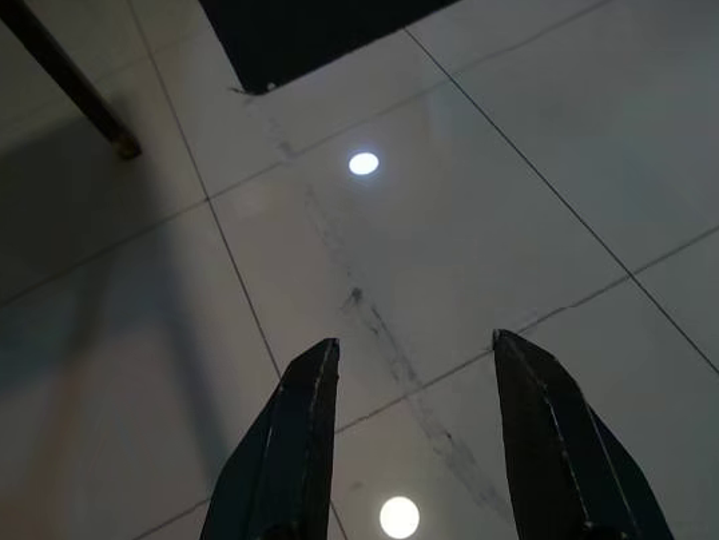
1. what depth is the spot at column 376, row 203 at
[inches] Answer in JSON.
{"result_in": 40}
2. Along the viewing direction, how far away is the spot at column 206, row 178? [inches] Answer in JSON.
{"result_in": 45}
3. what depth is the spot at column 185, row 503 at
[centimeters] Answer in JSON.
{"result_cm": 82}
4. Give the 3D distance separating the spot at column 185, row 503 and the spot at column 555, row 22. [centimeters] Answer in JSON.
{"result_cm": 116}
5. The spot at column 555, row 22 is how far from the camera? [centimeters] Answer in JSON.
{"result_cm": 116}
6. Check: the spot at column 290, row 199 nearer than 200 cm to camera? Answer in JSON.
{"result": true}
